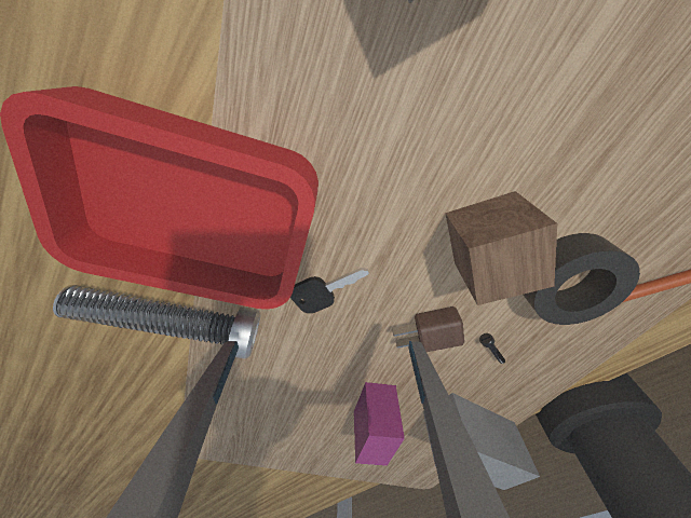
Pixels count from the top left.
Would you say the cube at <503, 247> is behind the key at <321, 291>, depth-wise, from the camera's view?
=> no
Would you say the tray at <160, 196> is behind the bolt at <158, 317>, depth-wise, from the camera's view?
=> no
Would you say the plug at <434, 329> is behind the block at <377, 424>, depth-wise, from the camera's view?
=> no
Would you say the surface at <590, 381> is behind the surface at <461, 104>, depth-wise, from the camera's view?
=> yes
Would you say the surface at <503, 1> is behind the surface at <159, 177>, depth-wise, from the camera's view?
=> no
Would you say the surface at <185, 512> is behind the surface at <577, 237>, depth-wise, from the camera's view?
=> yes
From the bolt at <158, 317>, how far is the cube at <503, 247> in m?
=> approx. 0.191 meters
